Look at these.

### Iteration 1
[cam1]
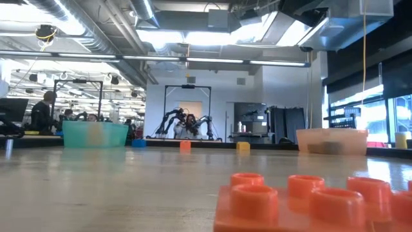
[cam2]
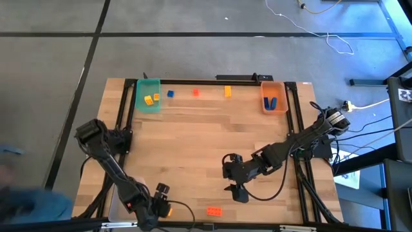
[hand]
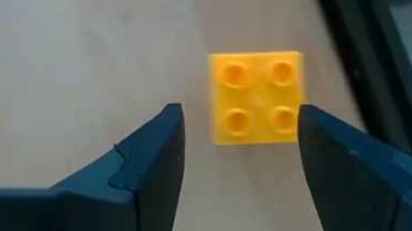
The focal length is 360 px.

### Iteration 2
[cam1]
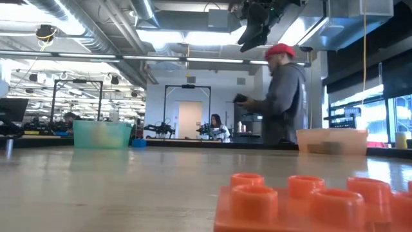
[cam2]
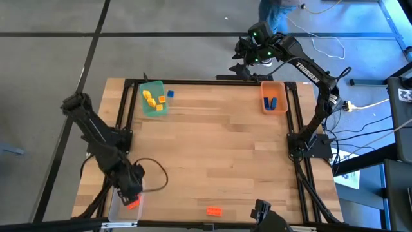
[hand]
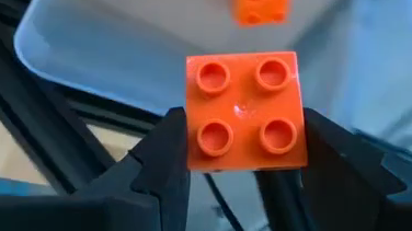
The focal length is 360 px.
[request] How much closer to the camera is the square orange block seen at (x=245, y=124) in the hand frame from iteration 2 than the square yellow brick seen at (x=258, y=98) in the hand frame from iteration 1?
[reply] 35 millimeters
